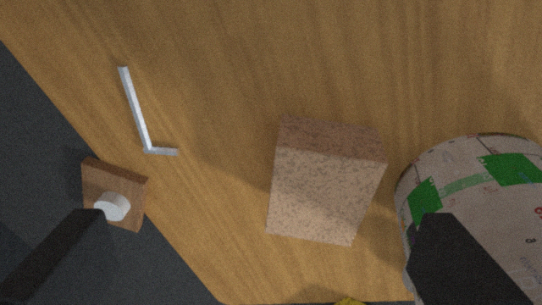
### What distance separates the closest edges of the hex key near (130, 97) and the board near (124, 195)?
About 28 millimetres

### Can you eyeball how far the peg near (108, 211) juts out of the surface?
About 10 millimetres

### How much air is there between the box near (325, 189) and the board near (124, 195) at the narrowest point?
About 97 millimetres

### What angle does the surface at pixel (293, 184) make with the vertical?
About 90 deg

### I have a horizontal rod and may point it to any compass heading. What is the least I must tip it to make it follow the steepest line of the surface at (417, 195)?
About 86 deg

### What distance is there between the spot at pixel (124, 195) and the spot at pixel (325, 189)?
About 163 millimetres

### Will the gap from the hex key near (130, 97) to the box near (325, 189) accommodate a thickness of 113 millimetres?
No

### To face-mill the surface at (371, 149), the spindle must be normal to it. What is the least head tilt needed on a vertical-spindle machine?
About 90 deg

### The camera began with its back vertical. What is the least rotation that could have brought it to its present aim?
About 52 deg

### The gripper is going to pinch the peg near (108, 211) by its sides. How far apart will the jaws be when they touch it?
About 24 millimetres

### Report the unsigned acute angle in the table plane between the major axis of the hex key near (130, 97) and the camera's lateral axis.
About 90 deg

